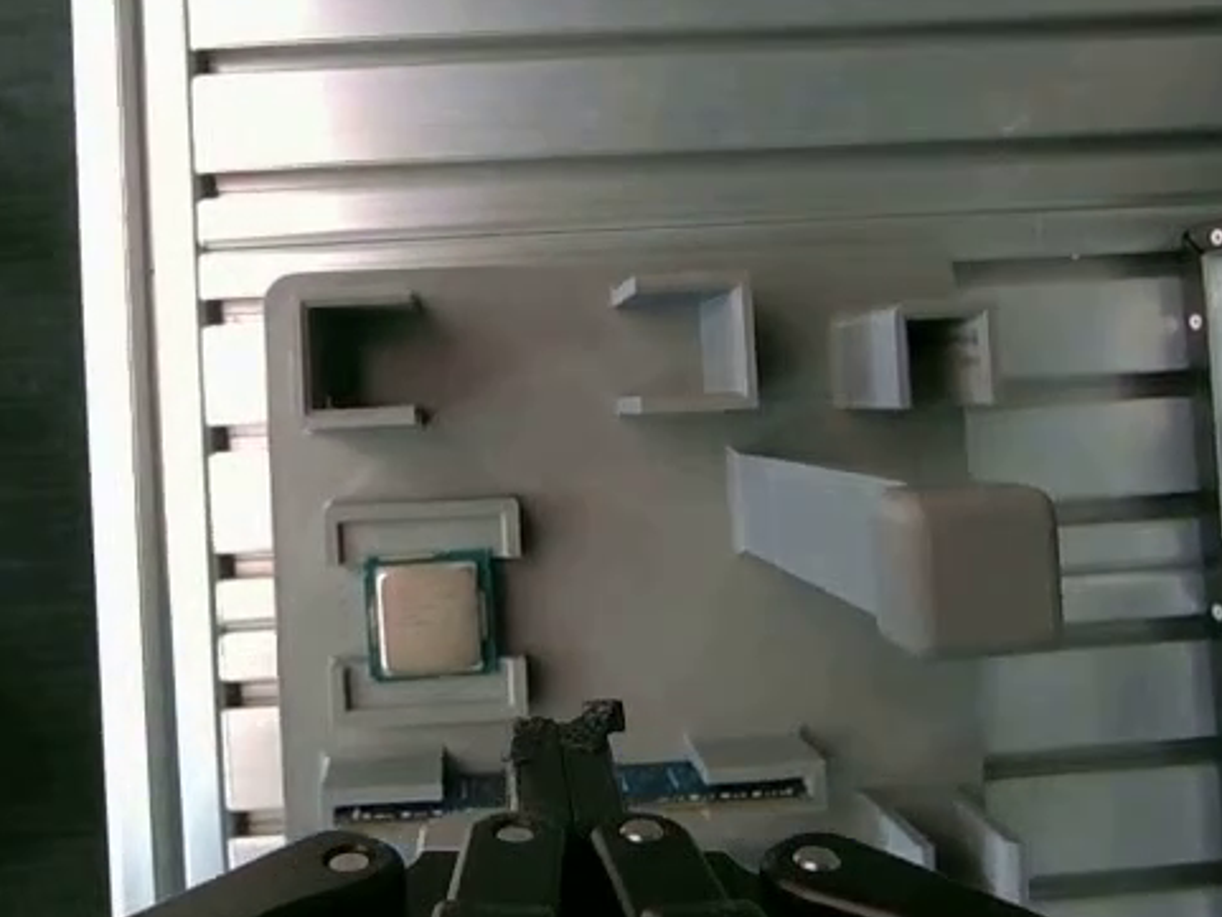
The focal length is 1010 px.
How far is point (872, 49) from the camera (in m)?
0.328
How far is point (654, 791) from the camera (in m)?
0.295
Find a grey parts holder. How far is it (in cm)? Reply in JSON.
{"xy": [948, 565], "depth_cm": 17.4}
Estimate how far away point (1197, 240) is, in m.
0.320
